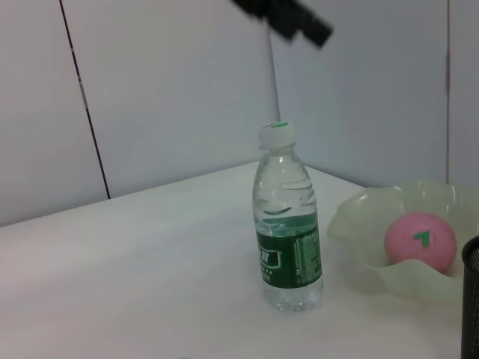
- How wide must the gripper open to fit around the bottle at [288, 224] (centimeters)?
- roughly 5.8 centimeters
